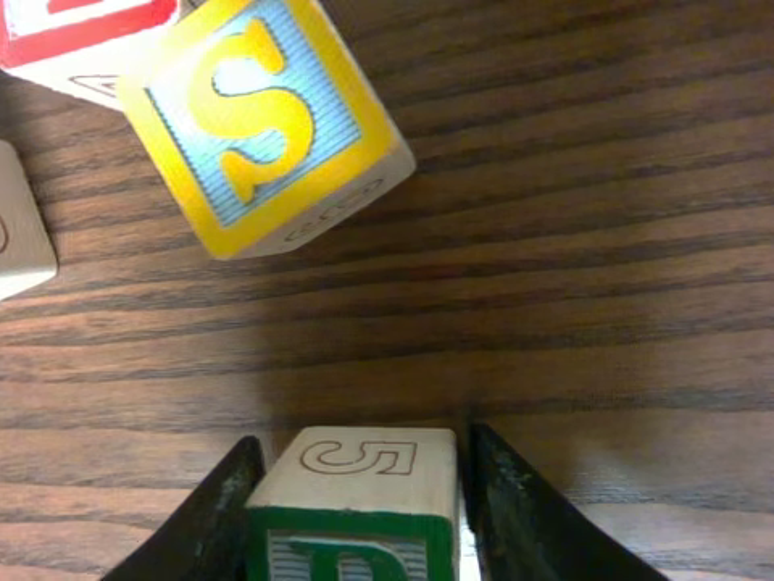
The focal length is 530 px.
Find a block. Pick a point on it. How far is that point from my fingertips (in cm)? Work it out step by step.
Where the fingertips would meet: at (351, 480), depth ≈ 9.5 cm
Block: at (270, 136), depth ≈ 6.8 cm
Forward = object depth − fingertip depth = 6.8 − 9.5 = -2.7 cm
Right of the fingertips ≈ -1.1 cm
Down from the fingertips ≈ -5.5 cm
Total distance = √(forward² + right² + down²) = √((-2.7)² + (-1.1)² + (-5.5)²) = 6.2 cm
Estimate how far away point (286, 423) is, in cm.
10.4
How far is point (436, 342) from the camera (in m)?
0.10
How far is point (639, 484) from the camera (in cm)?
9.2
